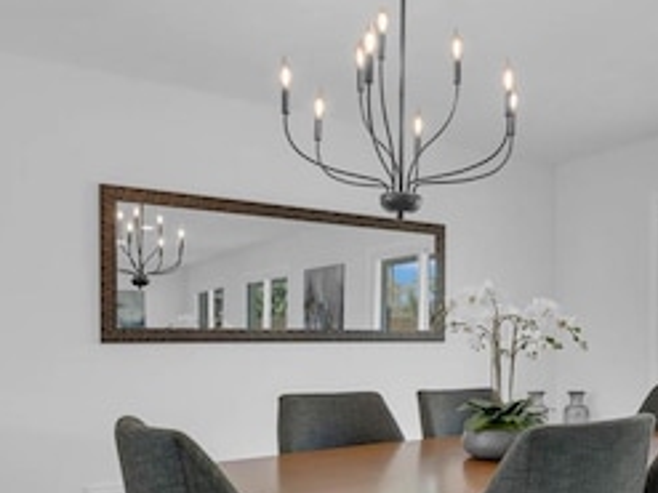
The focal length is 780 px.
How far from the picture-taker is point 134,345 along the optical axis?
375 centimetres

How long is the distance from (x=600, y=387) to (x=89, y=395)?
114 inches

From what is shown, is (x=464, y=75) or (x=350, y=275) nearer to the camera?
(x=464, y=75)

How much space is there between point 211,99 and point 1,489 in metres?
2.00

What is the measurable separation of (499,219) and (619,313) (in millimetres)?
947

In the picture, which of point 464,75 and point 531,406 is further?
point 464,75

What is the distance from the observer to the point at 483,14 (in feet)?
9.68

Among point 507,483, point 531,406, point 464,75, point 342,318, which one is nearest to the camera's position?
point 507,483

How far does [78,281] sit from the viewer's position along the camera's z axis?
145 inches

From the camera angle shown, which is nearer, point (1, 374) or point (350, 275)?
point (1, 374)

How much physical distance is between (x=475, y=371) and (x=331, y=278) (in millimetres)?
1103

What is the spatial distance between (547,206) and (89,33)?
2.94 metres

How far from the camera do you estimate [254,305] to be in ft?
13.2

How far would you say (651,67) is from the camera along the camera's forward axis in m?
3.37

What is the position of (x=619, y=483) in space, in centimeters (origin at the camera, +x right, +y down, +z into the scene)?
(68, 55, 168)

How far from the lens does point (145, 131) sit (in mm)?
3904

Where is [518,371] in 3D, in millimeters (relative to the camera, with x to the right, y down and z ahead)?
(1223, 805, 4809)

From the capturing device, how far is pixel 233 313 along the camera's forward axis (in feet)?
13.1

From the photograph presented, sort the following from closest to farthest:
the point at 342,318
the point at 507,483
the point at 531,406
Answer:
the point at 507,483 < the point at 531,406 < the point at 342,318

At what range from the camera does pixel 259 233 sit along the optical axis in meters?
4.07

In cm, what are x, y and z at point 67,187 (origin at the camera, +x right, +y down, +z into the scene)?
(-110, -23, 372)

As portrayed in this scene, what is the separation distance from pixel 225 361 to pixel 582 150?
98.6 inches

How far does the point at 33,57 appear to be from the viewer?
12.1 feet
